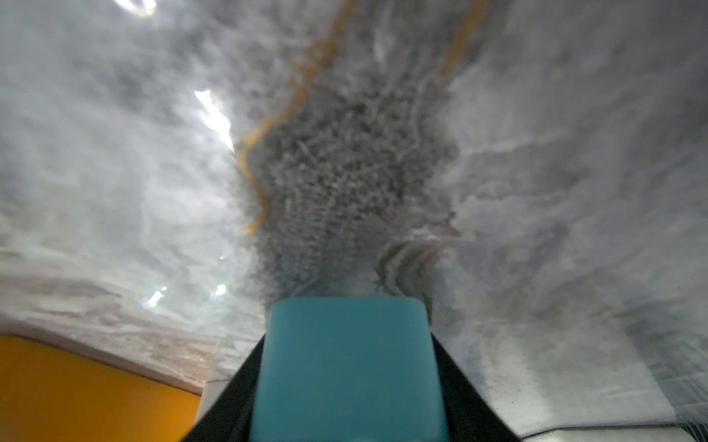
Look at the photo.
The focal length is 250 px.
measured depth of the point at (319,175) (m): 0.05
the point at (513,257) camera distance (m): 0.06
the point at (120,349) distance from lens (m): 0.11
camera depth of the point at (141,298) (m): 0.08
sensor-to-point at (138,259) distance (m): 0.06
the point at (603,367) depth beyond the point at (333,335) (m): 0.05
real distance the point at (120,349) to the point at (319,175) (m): 0.13
